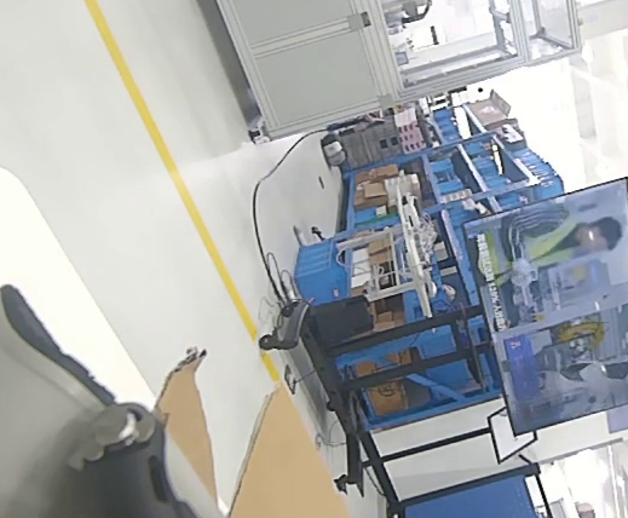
distance camera to the spot at (217, 44) - 330 cm
distance camera to the spot at (251, 73) - 327 cm
distance camera to the spot at (109, 26) - 216 cm
distance camera to the spot at (121, 1) - 230 cm
distance camera to the spot at (226, 103) - 317 cm
distance camera to the spot at (345, 415) - 312 cm
depth to the spot at (293, 511) - 41 cm
direct distance the spot at (293, 511)–the spot at (109, 26) - 211 cm
